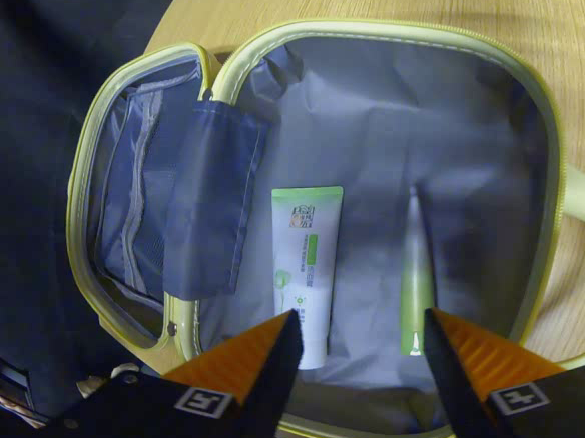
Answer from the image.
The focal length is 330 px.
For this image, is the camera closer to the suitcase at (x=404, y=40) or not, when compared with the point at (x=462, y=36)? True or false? false
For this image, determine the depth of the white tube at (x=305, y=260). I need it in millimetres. 226mm
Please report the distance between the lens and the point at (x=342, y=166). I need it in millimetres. 225mm
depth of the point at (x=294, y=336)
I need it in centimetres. 14.3cm
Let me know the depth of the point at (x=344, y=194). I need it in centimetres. 22.5cm
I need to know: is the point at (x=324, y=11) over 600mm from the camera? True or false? false
